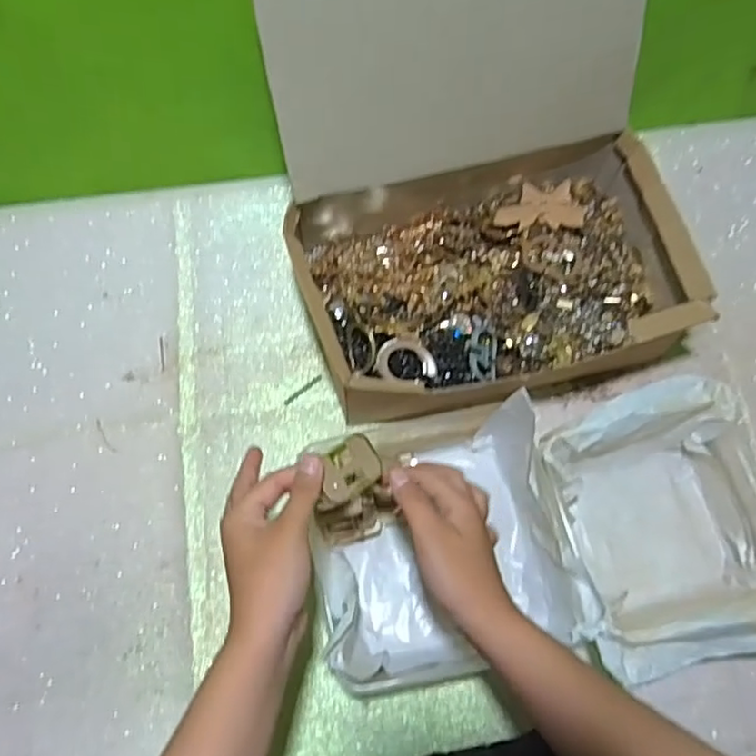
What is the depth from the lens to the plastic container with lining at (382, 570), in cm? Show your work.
Opposite edges: (517, 391), (579, 644)
Actual span across the view: about 21.4 cm
Span in pixels = sqrt((579 - 517)^2 + (644 - 391)^2) = 260 px
Focal length: about 650 px
Distance from the camera = focal length * actual span / span in pixels = 650 * 21.4 / 260 = 53.5 cm
